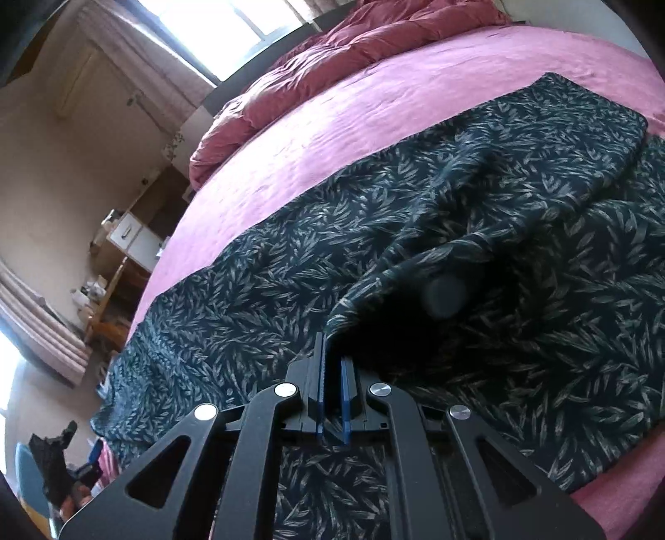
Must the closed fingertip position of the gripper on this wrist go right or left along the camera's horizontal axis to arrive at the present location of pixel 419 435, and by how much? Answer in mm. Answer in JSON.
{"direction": "right", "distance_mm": 22}

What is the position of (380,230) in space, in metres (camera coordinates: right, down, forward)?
(0.031, -0.031, 0.167)

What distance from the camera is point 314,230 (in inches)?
8.10

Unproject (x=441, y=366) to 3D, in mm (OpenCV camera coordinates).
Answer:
(49, 40, 104)

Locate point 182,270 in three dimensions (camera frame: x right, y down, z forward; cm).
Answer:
(-25.2, -1.2, 37.8)

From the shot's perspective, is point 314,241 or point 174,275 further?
point 174,275

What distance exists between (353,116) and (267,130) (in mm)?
555

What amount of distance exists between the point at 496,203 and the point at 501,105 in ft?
0.509

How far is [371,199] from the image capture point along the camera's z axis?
0.635 ft

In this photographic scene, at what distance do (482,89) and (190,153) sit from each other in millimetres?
2010

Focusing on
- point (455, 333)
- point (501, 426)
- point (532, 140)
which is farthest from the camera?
point (532, 140)

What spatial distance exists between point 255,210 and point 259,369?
22.5 cm

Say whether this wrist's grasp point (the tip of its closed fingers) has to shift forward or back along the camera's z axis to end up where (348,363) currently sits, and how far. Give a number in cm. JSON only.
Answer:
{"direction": "back", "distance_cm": 3.2}

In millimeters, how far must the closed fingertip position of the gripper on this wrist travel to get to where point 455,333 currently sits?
61

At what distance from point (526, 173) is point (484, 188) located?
0.034 meters

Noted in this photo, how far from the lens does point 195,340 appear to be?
0.219 meters

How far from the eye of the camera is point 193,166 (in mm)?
987

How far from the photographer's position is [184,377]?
197 mm

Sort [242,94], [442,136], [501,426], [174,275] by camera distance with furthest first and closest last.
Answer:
[242,94]
[174,275]
[442,136]
[501,426]

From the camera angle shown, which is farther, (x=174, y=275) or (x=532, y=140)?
(x=174, y=275)

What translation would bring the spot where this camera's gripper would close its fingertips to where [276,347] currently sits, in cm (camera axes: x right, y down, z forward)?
(-3.9, 1.0, 3.6)

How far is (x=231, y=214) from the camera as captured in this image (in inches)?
14.78

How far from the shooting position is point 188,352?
0.706 ft

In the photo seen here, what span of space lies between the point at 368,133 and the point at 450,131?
0.120 metres

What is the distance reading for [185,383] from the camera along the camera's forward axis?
19.2cm

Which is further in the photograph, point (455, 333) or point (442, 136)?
point (442, 136)

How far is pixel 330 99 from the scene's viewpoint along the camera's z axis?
0.559 metres
